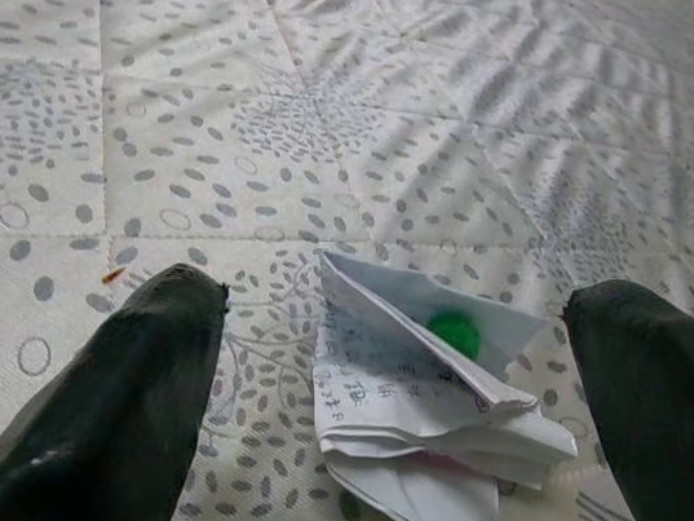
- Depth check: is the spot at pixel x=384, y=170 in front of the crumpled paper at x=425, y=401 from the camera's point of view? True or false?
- false
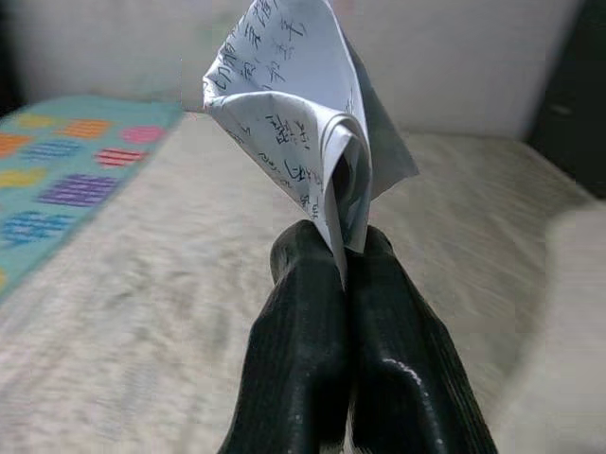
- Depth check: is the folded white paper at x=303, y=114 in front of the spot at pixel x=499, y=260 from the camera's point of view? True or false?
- true
